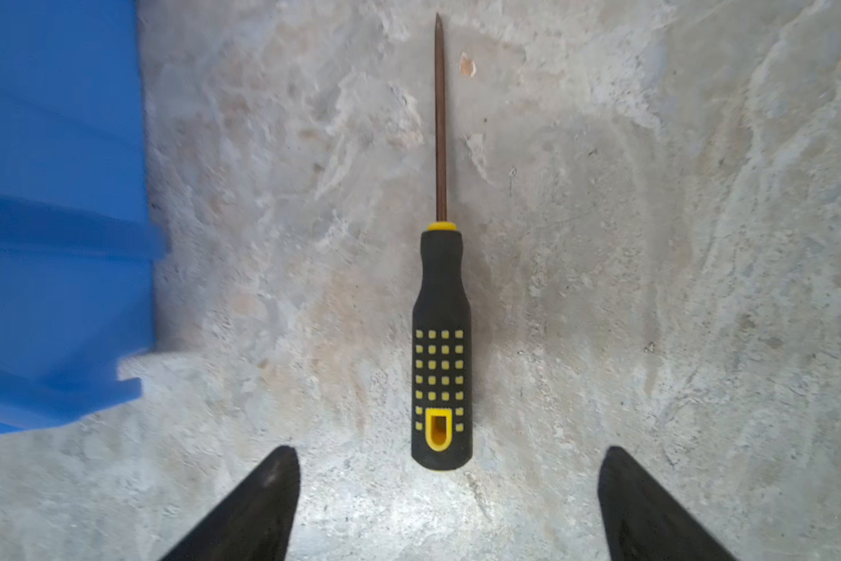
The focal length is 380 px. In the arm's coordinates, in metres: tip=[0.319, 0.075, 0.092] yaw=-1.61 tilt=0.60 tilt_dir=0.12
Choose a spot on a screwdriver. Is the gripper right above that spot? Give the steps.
Screwdriver: pixel (442, 345)
Spot straight below the gripper: (465, 395)
Error right in the image: about -0.010 m
Error up in the image: about 0.018 m
Image right, in the arm's axes = (cos(yaw), sin(yaw)) = (cos(-1.61), sin(-1.61)) = (-0.039, -0.999)
Image up, in the arm's axes = (-sin(yaw), cos(yaw)) = (0.999, -0.039)
Move = error right * image right + error up * image up = -0.010 * (-0.039, -0.999) + 0.018 * (0.999, -0.039) = (0.018, 0.009) m
New position = tip + move = (0.319, 0.075) + (0.018, 0.009) = (0.337, 0.084) m
Length of the move = sqrt(0.018^2 + 0.009^2) = 0.02012 m
Lined up (within 0.02 m)? 0.02012 >= 0.02, so no
